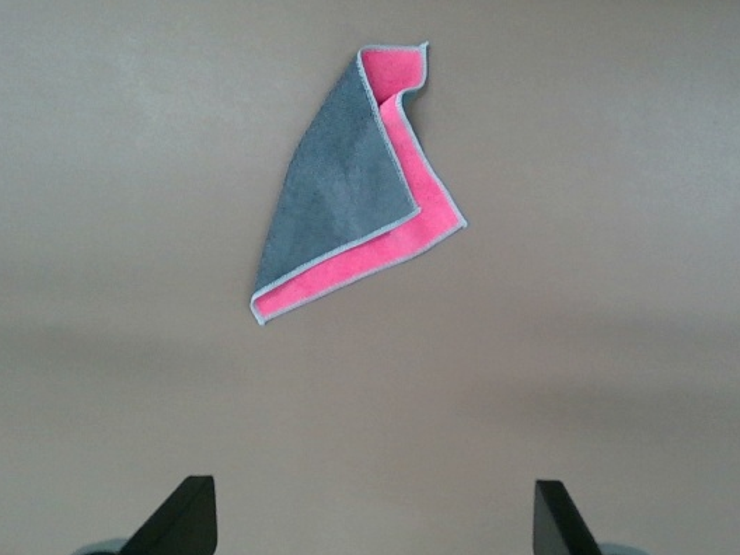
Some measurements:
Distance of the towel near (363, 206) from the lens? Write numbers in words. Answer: fifty-three centimetres
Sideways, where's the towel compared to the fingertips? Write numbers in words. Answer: left four centimetres
